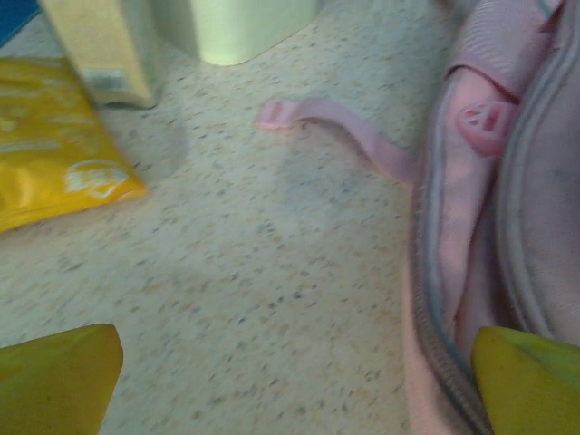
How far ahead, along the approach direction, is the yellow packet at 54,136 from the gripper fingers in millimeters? Something like 93 millimeters.
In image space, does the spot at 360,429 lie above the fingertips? No.
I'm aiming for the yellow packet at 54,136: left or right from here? For the yellow packet at 54,136, it's left.
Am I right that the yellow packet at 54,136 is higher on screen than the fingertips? Yes.
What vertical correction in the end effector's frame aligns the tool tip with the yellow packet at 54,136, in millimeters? The gripper should go 32 millimeters up.
